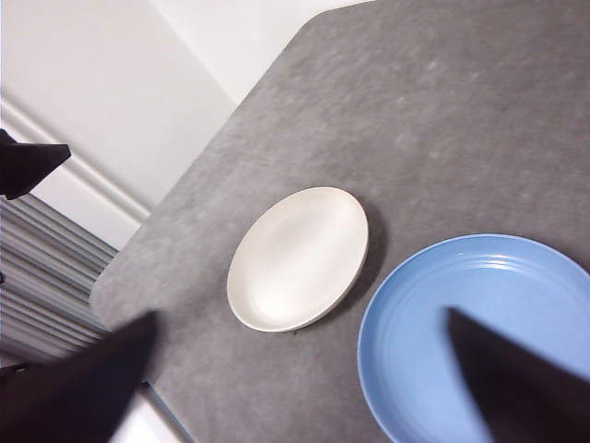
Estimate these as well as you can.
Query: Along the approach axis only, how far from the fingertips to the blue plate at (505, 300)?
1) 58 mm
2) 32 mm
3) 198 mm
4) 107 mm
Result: 3
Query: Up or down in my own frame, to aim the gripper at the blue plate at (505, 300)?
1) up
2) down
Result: 2
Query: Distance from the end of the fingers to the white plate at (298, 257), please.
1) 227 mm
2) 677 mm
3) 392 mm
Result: 3
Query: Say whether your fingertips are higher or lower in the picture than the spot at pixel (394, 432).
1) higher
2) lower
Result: 1
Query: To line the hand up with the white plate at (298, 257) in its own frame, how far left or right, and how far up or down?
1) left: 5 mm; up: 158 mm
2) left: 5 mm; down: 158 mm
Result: 2
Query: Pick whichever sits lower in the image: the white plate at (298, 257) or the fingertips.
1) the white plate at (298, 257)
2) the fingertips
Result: 2
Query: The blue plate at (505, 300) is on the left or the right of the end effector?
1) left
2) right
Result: 2
